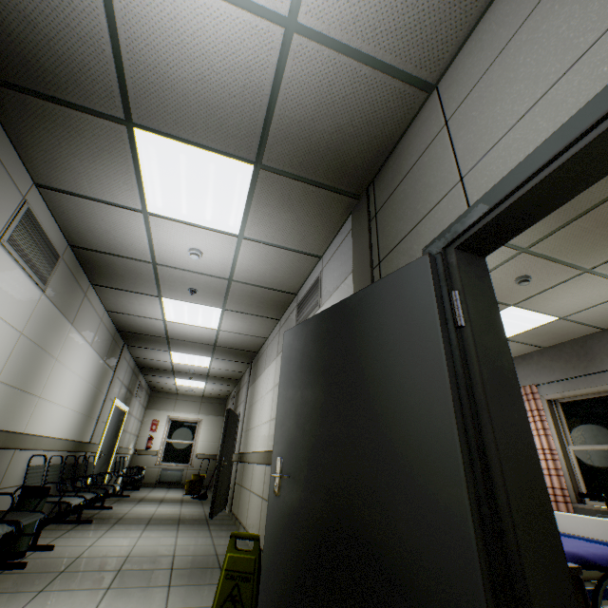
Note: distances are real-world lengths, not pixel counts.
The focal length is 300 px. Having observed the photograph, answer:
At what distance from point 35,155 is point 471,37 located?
343 cm

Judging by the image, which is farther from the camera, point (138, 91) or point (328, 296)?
point (328, 296)

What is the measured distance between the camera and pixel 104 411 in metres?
6.57

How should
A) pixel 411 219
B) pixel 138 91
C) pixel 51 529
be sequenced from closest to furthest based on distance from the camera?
pixel 411 219
pixel 138 91
pixel 51 529

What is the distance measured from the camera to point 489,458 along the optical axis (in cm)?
114

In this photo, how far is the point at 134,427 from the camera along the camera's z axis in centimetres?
1030

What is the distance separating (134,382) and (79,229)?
671 centimetres

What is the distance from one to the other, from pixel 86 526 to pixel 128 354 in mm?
3817

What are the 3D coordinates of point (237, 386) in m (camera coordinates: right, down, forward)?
(-2.25, 2.76, 10.20)

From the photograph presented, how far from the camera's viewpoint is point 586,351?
519cm

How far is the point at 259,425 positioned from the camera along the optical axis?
17.4 ft

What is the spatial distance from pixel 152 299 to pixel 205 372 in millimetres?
4643

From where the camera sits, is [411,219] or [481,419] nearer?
[481,419]

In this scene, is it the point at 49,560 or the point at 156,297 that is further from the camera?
the point at 156,297

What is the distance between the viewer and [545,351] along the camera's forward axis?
5.82 m

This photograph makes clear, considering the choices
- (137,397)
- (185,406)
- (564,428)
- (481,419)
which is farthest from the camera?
(185,406)

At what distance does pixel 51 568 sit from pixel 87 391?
9.84ft

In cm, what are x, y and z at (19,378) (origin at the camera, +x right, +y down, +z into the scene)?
(-314, 82, 336)

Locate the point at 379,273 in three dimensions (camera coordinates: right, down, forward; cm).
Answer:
(56, -23, 225)

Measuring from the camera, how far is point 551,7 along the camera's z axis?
1.28 metres

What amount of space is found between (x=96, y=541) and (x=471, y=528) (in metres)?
4.97

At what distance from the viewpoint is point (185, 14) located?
1744 millimetres

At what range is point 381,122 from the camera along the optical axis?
7.29 ft
